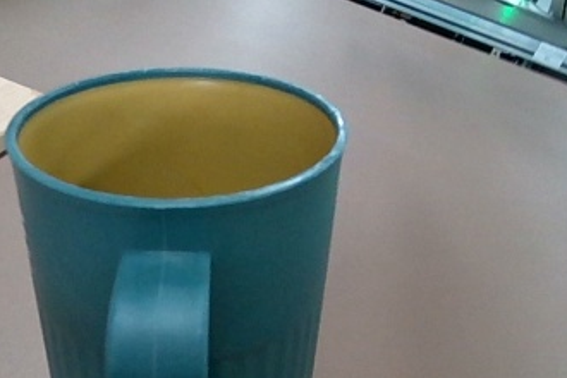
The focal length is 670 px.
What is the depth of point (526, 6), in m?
2.308
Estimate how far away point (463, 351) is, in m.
0.393
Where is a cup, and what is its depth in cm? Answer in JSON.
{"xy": [229, 215], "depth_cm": 12.2}
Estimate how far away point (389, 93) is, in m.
0.844
